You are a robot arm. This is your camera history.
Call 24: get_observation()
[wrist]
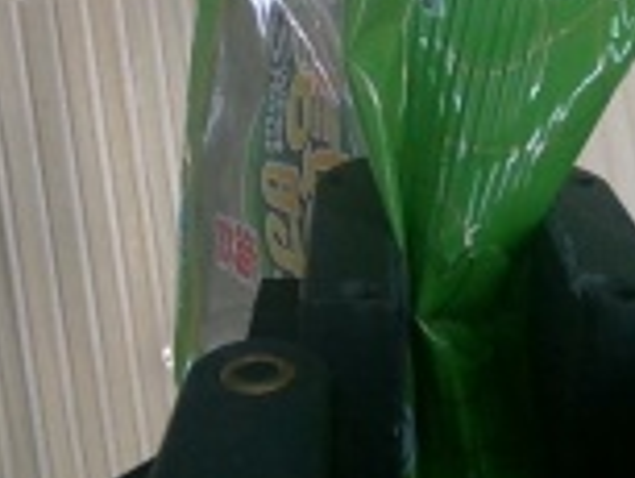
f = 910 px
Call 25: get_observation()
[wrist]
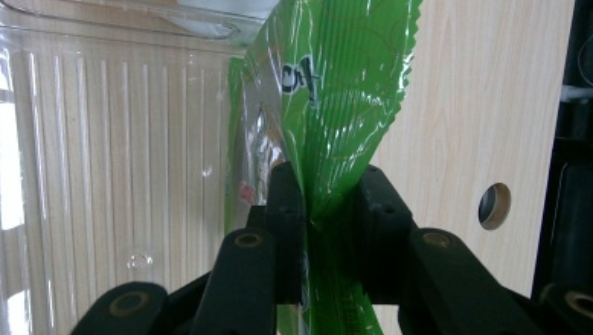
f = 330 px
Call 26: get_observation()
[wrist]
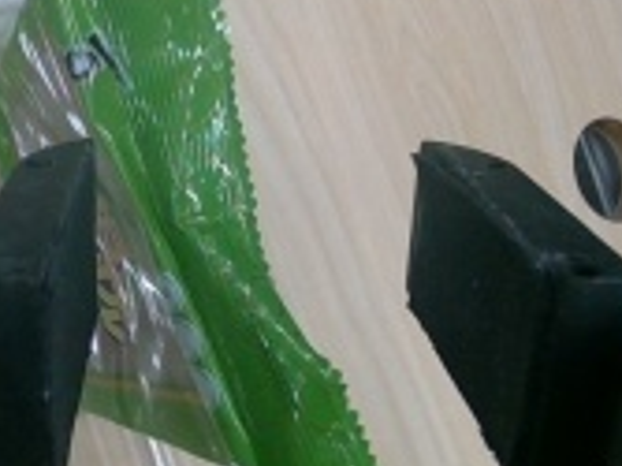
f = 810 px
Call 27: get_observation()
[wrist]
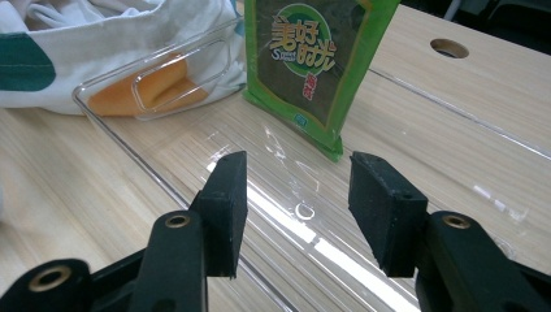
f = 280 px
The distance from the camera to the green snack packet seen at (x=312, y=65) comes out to twenty centimetres.
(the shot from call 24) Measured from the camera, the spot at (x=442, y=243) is nine centimetres away.
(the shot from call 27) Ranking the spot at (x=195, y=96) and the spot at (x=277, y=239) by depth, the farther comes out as the spot at (x=195, y=96).
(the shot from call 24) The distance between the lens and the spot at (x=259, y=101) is fifteen centimetres.
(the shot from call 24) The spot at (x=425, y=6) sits eight centimetres from the camera.
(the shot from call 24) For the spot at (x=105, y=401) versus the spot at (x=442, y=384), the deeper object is the spot at (x=105, y=401).
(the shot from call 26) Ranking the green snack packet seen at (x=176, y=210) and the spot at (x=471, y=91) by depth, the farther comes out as the spot at (x=471, y=91).
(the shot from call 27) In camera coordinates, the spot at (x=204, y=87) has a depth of twenty-six centimetres.
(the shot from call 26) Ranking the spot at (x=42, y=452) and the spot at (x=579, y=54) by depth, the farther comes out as the spot at (x=579, y=54).
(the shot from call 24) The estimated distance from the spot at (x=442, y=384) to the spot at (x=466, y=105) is three centimetres.
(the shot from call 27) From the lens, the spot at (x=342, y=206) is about twenty-one centimetres away.
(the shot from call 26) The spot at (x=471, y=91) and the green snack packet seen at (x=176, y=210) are twenty-four centimetres apart.
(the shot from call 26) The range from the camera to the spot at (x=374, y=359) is thirty-three centimetres.
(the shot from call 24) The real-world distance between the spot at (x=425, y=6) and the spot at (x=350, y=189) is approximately two centimetres.
